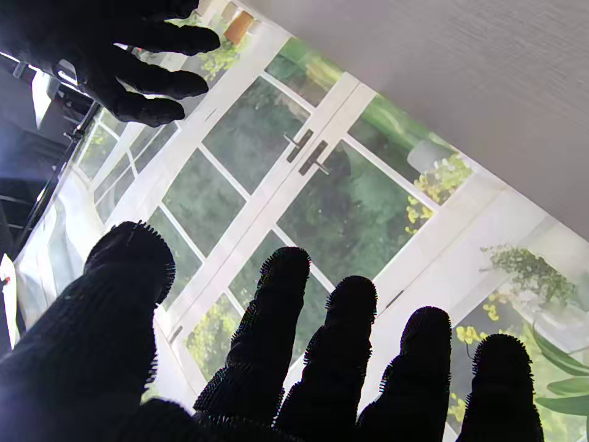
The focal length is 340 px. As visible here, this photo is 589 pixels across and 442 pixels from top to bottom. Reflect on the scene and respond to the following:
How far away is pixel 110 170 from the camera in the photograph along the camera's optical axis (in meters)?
0.982

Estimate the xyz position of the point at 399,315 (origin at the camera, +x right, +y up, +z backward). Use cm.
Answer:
(15.8, -14.1, -49.3)

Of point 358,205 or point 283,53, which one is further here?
point 283,53

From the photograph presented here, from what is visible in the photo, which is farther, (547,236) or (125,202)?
(125,202)

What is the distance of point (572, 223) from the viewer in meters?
0.379

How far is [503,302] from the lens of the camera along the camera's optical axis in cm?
42.4

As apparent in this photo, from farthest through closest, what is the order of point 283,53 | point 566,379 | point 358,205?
point 283,53 → point 358,205 → point 566,379

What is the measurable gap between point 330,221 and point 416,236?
0.141 m

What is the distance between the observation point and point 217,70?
76.8cm

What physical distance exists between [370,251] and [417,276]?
3.09 inches

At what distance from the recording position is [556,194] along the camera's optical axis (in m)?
0.350

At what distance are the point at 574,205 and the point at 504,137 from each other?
0.335ft

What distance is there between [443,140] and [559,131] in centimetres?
22.5

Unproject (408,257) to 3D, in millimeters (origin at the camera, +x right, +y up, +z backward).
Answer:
(167, -54, -485)

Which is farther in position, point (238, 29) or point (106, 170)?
point (106, 170)

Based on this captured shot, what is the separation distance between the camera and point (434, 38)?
29.3 cm

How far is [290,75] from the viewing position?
65.1 centimetres

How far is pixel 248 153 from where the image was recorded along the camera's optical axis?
0.687 m

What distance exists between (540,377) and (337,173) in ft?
1.303

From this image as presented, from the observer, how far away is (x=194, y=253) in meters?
0.758

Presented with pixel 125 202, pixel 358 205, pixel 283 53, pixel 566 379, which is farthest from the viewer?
pixel 125 202

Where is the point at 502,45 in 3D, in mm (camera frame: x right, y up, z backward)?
(145, 121, -233)

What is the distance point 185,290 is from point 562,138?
0.715 metres
